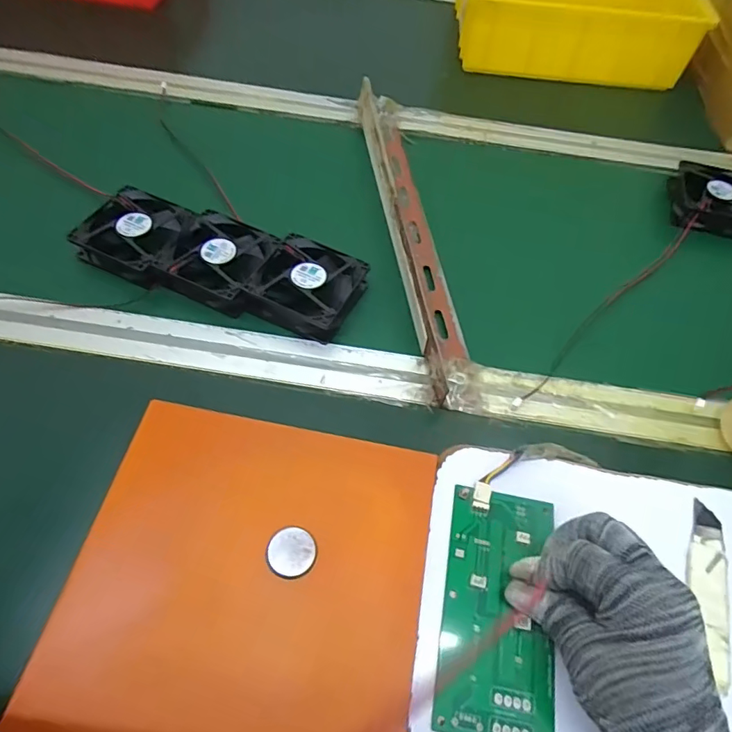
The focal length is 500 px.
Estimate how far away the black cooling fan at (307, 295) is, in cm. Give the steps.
Opposite edges: (262, 267), (353, 308)
Actual size ~ 8.5 cm
Apparent size = sqrt((353 - 262)**2 + (308 - 267)**2) = 100 px
Distance from the camera = focal length * actual size / apparent size = 500 * 8.5 / 100 = 42.5 cm
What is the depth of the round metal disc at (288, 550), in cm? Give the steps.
Opposite edges: (291, 526), (291, 579)
Actual size ~ 3.2 cm
Apparent size = 579 - 526 = 53 px
Distance from the camera = focal length * actual size / apparent size = 500 * 3.2 / 53 = 30.2 cm
